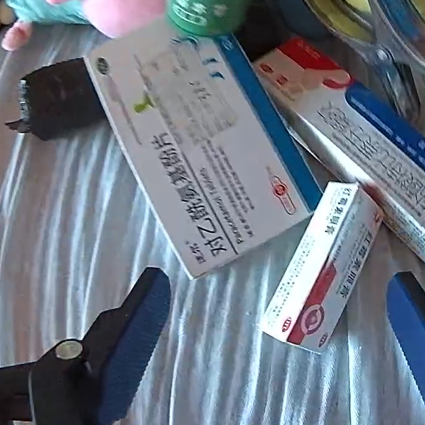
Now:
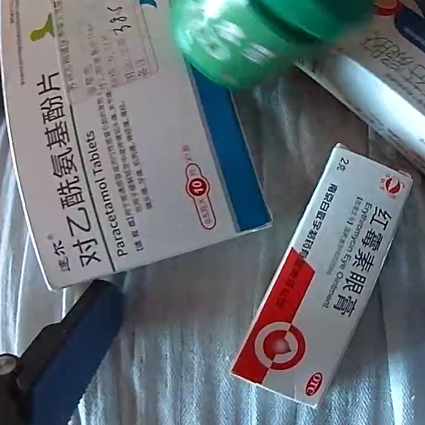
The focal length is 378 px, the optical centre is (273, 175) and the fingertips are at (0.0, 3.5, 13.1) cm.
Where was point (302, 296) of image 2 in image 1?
[328, 287]
